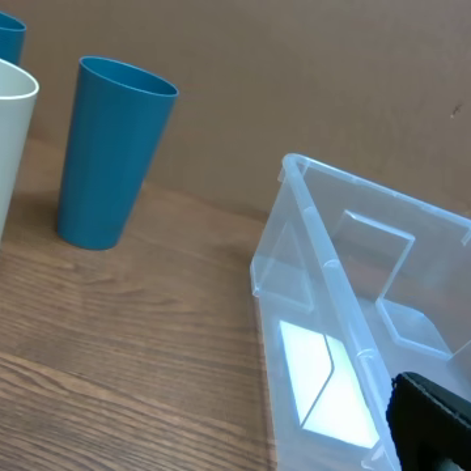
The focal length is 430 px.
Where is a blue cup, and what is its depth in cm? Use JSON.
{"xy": [123, 104], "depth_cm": 34.0}
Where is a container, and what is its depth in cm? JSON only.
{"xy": [399, 289], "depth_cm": 51.5}
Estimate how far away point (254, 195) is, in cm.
61.3
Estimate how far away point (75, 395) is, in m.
0.28
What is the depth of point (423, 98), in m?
0.53
